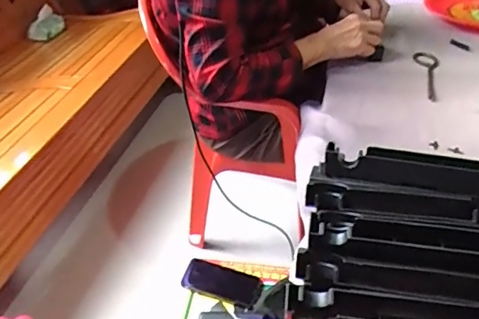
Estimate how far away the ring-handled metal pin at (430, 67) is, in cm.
85.8
